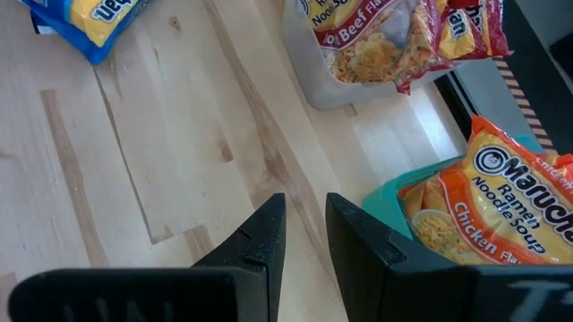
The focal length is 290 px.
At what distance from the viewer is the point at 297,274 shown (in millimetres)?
255

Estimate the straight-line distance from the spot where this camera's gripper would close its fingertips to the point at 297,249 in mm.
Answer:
164

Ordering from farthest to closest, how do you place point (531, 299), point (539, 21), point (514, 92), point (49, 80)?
point (539, 21) → point (514, 92) → point (49, 80) → point (531, 299)

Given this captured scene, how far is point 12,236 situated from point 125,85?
14.4 cm

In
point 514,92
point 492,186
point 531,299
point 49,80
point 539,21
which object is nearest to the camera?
point 531,299

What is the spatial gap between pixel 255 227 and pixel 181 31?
0.278 metres

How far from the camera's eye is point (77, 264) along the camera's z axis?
8.45 inches

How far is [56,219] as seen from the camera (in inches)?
8.62

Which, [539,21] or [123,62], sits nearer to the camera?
[123,62]

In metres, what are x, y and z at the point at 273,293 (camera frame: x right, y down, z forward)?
(-0.003, 0.033, 0.073)

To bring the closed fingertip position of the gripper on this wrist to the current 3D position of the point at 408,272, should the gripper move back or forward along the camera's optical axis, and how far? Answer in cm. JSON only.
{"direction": "back", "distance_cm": 5.7}

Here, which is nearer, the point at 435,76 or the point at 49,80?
the point at 49,80

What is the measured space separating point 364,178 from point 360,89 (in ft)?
0.297

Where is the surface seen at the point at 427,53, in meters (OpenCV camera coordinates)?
(0.096, -0.072, 0.195)

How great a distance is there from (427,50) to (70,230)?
289 mm

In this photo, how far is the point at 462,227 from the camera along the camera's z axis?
0.227m

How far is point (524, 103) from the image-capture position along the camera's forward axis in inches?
65.65

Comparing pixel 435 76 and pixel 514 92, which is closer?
pixel 435 76

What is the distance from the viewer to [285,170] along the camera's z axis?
0.279 meters

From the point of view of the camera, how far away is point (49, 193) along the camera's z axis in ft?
0.731

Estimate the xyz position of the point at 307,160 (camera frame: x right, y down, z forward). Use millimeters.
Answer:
(23, 0, 288)

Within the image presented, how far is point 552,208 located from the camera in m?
0.198

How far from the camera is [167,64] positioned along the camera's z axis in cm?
27.8

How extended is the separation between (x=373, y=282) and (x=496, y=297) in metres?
0.030

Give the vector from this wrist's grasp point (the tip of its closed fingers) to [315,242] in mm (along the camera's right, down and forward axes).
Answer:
(18, 56, 158)

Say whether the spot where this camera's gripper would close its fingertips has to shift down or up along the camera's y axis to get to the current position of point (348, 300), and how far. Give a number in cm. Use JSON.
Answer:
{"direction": "down", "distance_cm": 2.1}

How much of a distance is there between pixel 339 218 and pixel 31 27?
1.054 ft
